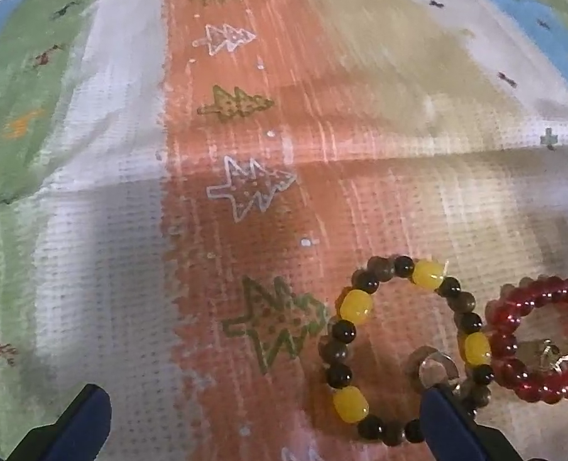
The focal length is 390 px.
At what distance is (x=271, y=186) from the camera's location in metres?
0.18

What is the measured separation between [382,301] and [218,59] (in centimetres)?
17.9

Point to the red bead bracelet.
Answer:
(544,339)

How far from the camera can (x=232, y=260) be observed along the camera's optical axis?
16.0cm

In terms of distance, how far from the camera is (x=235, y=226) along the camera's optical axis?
16.8 cm

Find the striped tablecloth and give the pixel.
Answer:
(107,245)

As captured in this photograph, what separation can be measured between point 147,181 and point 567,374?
223mm

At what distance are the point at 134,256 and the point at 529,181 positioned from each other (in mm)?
211

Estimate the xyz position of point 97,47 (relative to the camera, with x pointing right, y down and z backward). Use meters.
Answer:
(-0.136, -0.143, -0.243)

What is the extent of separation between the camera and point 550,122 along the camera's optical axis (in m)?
0.21

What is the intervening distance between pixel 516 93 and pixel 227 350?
250mm

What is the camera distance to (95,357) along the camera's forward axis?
0.445 ft

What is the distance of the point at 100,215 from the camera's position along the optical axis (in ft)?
0.55

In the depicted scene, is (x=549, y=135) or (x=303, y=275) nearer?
(x=303, y=275)

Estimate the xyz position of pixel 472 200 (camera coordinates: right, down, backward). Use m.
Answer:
(0.095, -0.017, -0.180)

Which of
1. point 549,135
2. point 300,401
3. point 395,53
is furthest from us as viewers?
point 395,53

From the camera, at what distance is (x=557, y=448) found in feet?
0.40

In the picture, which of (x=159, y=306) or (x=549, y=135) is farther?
(x=549, y=135)

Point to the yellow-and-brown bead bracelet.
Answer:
[403,348]

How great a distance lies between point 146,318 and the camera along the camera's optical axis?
14.5 cm
